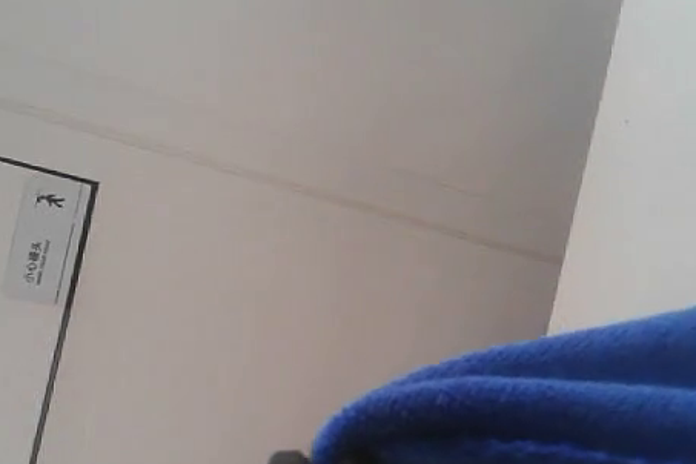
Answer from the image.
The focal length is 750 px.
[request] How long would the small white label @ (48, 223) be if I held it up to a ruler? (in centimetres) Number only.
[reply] 12.2
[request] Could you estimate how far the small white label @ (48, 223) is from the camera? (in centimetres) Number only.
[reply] 74.7
